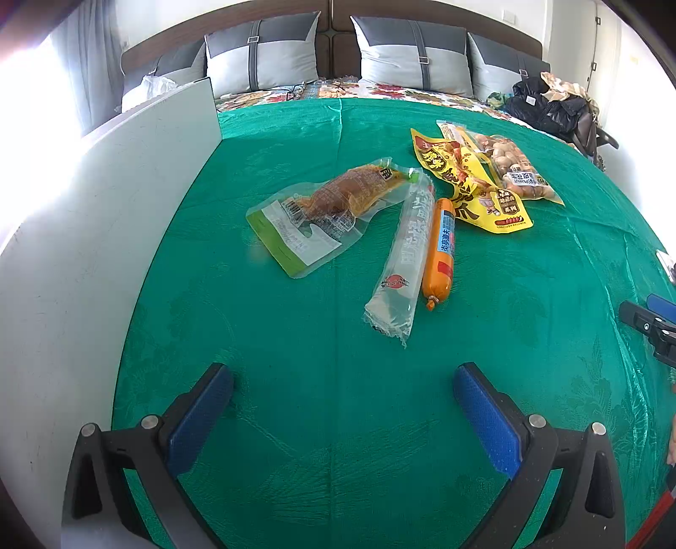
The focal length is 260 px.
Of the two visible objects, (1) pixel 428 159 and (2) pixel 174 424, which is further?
(1) pixel 428 159

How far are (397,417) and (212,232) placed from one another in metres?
0.169

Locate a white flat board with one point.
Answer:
(105, 219)

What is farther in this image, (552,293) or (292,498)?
(552,293)

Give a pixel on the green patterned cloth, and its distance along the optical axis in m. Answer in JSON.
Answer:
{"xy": [295, 401], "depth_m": 0.105}

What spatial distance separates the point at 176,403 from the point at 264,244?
0.110 m

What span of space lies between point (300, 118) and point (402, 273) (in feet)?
1.089

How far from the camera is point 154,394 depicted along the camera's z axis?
10.2cm

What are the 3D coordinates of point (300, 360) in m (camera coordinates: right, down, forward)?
(-0.019, 0.032, 0.117)

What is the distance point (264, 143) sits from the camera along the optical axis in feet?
0.874

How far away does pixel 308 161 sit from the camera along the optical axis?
0.229 meters

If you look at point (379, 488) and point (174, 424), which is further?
point (379, 488)

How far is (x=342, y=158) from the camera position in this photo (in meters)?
0.233

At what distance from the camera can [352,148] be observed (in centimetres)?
24.7

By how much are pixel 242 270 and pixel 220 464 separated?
10.9cm

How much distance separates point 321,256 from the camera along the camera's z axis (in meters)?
0.153

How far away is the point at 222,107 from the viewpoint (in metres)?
0.711

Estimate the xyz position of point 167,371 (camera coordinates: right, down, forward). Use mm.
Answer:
(-92, 43, 111)

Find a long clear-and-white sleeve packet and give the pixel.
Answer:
[401, 262]

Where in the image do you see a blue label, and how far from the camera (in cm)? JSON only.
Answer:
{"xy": [441, 249], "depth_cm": 13.7}

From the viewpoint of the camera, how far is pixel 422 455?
9.0 centimetres
